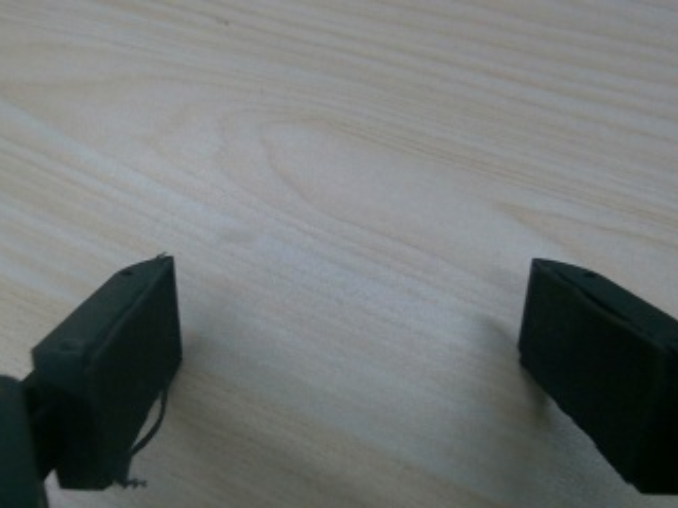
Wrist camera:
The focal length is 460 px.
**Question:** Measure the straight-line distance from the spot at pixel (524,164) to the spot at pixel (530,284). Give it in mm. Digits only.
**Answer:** 56

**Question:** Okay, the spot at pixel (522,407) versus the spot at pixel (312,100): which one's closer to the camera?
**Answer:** spot at pixel (522,407)

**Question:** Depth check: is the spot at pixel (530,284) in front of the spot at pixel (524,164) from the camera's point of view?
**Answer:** yep

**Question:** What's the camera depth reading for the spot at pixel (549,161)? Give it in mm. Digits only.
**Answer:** 133

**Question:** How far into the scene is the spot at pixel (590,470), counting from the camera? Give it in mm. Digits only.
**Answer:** 94

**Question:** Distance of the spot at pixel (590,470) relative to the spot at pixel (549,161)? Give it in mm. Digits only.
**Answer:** 80

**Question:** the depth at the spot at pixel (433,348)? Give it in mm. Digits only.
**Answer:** 104

